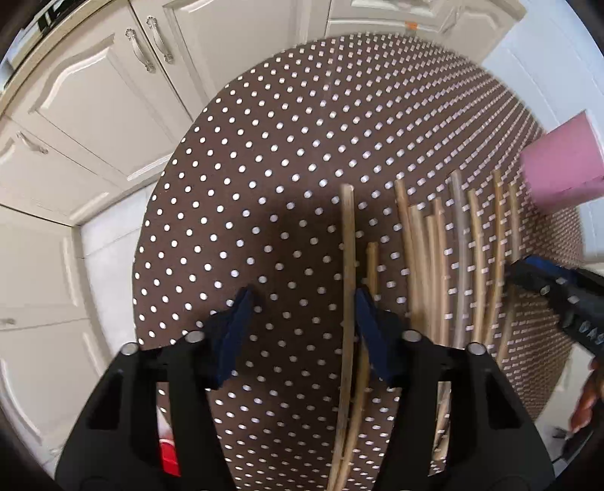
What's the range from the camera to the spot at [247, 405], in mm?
107mm
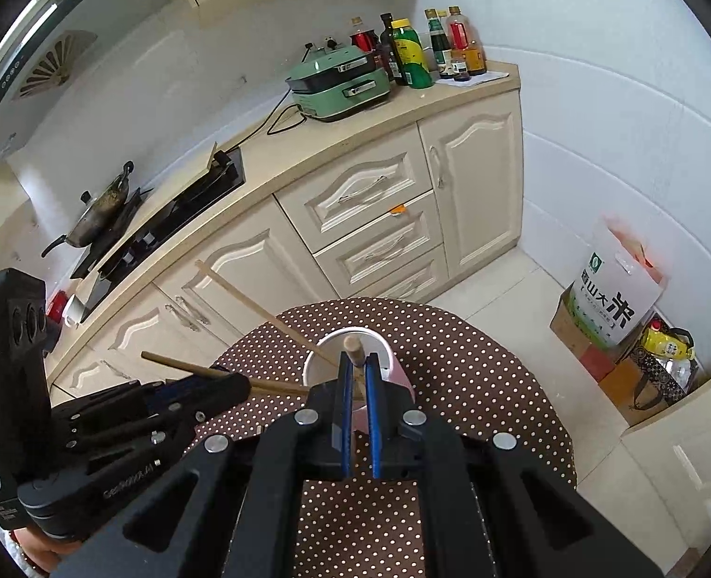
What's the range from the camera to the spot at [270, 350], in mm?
404mm
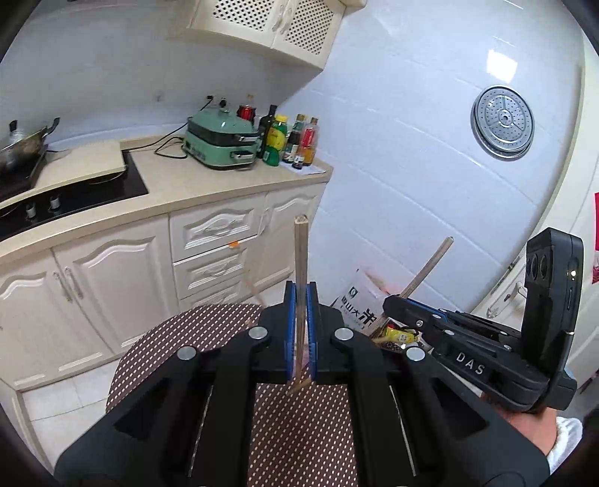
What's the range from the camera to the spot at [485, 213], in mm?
703mm
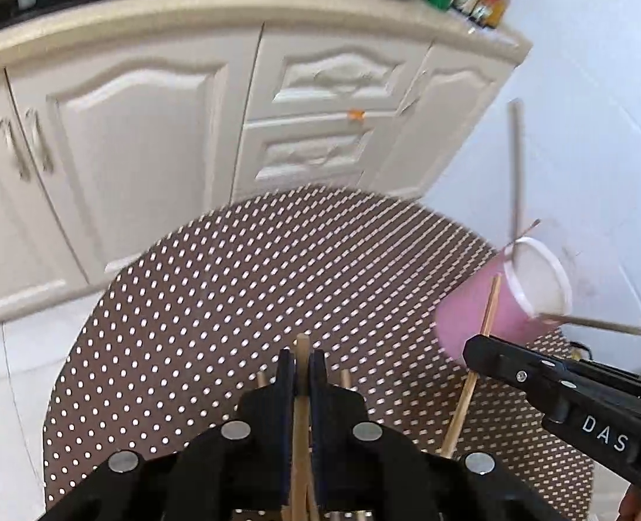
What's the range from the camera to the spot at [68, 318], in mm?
814mm
